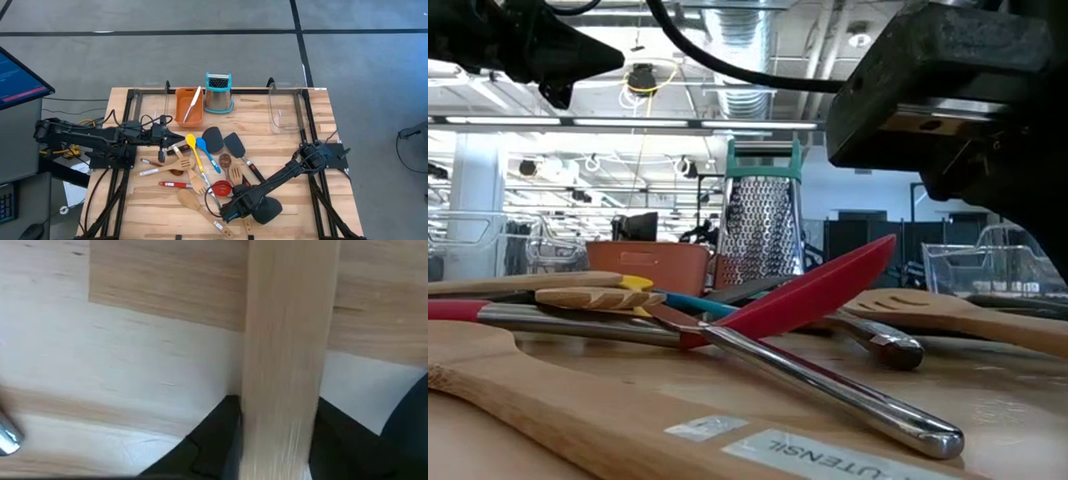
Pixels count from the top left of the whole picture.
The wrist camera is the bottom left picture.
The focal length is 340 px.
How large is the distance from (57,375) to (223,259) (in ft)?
0.202

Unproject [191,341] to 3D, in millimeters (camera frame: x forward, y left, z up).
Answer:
(98, 6, 6)

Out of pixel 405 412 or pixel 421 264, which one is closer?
pixel 421 264

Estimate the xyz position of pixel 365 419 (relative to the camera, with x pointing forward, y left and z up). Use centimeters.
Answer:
(11.0, -5.1, -2.0)

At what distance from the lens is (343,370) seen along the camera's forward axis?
0.331 ft

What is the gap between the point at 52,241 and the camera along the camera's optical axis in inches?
3.36

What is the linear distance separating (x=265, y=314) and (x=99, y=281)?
44 millimetres

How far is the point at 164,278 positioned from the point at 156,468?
0.159 ft

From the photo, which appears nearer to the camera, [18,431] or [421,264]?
[421,264]

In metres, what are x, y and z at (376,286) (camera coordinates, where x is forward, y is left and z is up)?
(0.087, -0.044, 0.020)

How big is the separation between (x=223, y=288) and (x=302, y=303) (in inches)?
0.85

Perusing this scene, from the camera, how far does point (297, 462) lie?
0.319 feet

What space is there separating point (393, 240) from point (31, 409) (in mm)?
118

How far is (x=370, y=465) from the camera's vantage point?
60mm

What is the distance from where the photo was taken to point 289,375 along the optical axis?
3.50 inches

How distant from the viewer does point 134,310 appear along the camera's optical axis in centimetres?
9.4

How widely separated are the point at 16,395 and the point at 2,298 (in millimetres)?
33

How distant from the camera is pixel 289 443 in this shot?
0.096 meters

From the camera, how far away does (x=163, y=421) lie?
11.4 cm

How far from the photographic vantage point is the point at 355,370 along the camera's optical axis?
0.101m

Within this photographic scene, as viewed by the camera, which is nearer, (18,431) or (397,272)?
(397,272)
